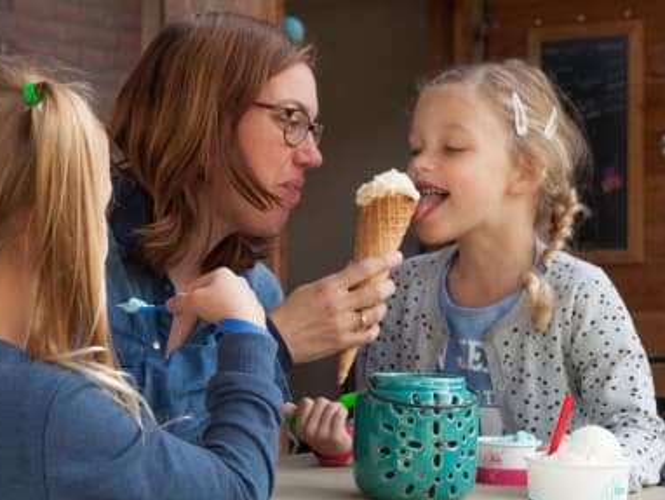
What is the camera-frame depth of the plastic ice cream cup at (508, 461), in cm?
188.6
